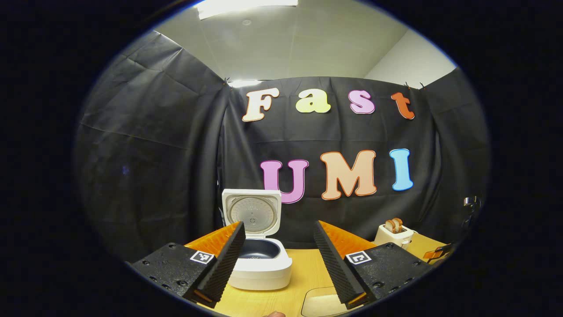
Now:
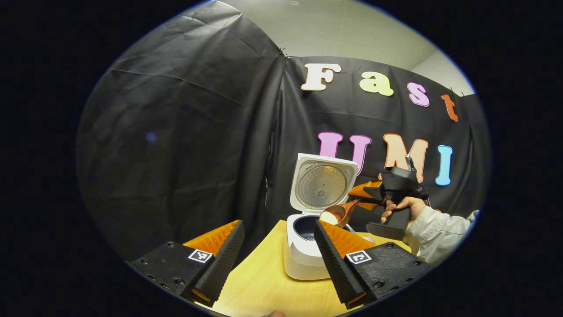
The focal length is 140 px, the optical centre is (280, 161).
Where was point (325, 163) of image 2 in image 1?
[247, 196]
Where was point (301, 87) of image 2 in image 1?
[243, 118]
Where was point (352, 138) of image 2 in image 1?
[290, 164]
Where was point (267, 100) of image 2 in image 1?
[209, 137]
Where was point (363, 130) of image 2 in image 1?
[300, 154]
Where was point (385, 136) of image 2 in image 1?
[322, 156]
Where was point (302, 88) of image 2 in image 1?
[243, 120]
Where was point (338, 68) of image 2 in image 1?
[277, 93]
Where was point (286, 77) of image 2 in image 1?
[229, 109]
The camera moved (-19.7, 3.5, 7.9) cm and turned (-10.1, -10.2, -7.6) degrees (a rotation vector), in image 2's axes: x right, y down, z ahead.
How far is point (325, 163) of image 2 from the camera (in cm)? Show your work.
Match in image 1: (247, 196)
Lens distortion: too large to triangulate
Depth by eye ~ 46.1 cm
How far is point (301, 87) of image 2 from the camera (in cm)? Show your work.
Match in image 1: (243, 118)
Lens distortion: too large to triangulate
Depth by eye ~ 86.5 cm
